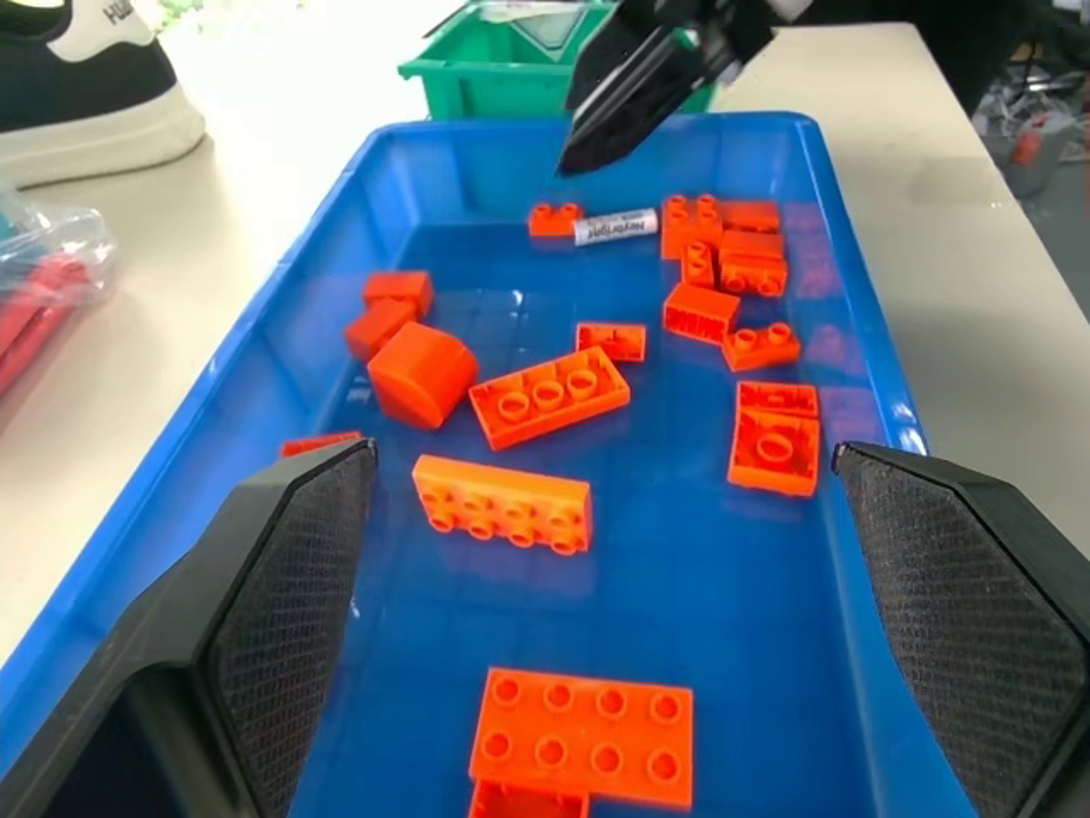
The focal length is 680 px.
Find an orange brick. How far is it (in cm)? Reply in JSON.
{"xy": [486, 501], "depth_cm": 22.5}
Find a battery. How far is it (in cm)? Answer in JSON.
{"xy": [637, 222], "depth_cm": 34.4}
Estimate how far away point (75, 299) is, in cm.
35.1
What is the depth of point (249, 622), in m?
0.062
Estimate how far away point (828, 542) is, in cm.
22.6
